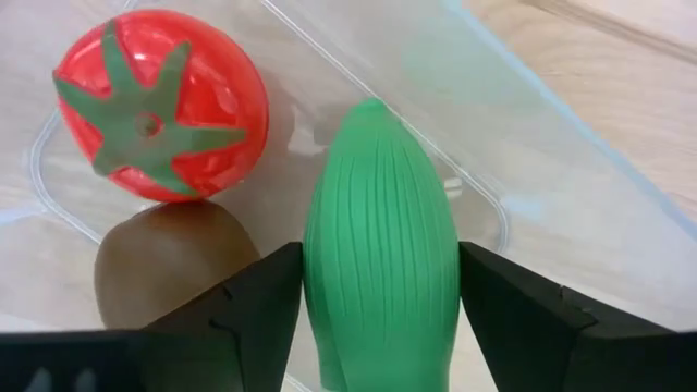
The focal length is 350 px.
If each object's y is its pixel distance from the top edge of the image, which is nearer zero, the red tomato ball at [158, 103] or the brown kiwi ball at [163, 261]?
the red tomato ball
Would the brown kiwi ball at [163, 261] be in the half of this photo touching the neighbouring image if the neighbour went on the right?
no
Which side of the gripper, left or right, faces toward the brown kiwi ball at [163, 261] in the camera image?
left
